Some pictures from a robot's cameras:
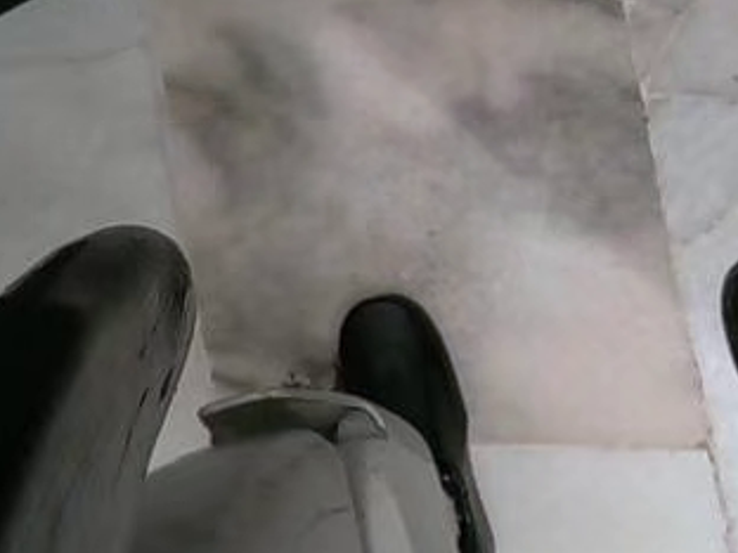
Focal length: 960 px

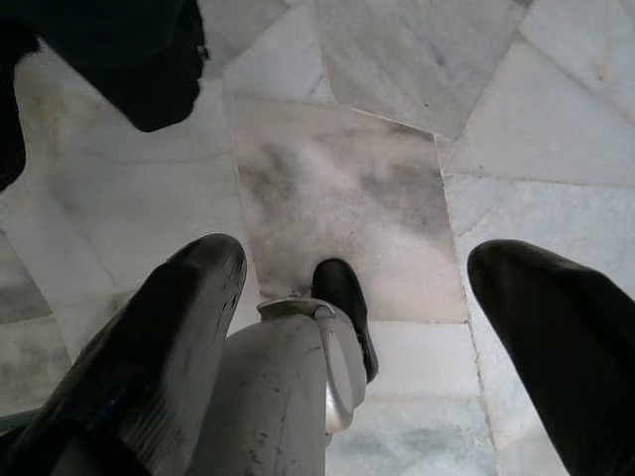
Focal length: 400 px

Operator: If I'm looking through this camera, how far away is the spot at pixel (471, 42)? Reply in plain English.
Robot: Depth: 24.4 inches.
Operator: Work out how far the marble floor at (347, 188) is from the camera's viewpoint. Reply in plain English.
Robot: 24.8 inches.
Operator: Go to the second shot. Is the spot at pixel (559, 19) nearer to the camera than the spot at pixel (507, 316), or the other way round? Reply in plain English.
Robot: I'd say the spot at pixel (507, 316).
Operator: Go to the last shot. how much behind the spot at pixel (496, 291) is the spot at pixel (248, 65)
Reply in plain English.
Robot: Looks like 21.8 inches.
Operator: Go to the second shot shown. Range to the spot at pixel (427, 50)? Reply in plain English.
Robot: The spot at pixel (427, 50) sits about 24.6 inches away.
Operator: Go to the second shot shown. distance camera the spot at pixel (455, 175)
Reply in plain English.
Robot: Roughly 24.3 inches.
